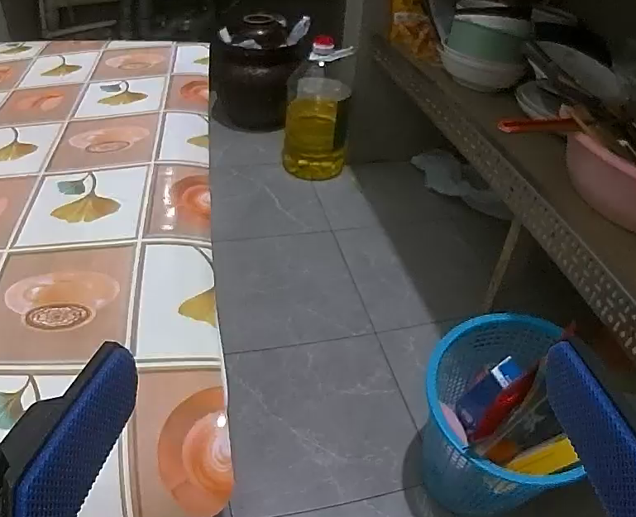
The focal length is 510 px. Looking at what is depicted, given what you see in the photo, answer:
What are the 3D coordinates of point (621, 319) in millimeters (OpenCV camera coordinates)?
(328, 74, 483)

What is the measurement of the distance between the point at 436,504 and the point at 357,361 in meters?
0.280

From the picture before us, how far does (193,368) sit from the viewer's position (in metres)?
0.243

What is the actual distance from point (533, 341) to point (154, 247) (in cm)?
52.9

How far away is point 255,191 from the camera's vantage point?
1.194 m

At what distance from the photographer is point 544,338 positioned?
634 millimetres

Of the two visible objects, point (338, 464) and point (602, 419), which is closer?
point (602, 419)

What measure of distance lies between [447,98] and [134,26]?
3.695 ft

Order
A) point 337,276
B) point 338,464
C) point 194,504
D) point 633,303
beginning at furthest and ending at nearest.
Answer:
point 337,276
point 338,464
point 633,303
point 194,504

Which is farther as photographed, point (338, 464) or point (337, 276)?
point (337, 276)

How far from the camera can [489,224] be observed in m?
1.155

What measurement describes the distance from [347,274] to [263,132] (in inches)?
23.28

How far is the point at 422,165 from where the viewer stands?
1.284m

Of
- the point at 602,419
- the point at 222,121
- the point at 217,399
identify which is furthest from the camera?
the point at 222,121

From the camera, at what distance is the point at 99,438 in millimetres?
93

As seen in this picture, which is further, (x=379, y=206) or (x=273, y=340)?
(x=379, y=206)

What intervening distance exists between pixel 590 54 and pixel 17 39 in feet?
5.107

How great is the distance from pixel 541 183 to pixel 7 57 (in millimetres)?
748

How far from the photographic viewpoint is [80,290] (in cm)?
27.6

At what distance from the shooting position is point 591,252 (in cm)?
52.3

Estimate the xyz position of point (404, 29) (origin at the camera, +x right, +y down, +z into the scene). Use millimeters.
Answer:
(177, -471, 967)

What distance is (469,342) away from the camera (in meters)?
0.635

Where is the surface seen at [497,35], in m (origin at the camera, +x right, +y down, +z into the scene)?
(0.307, -0.378, 0.776)
